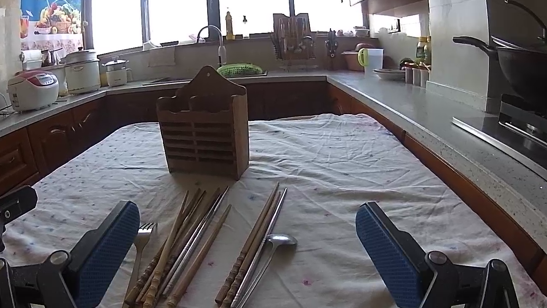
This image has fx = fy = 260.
what depth is the cloth-covered table located at column 346, row 175 at approximately 399mm
Distance between the cloth-covered table located at column 346, row 175 and the steel spoon located at column 249, row 285 please approximately 257mm
Before the grasp: does the wooden holder located at column 205, row 133 fit within a 70mm grip aperture? nope
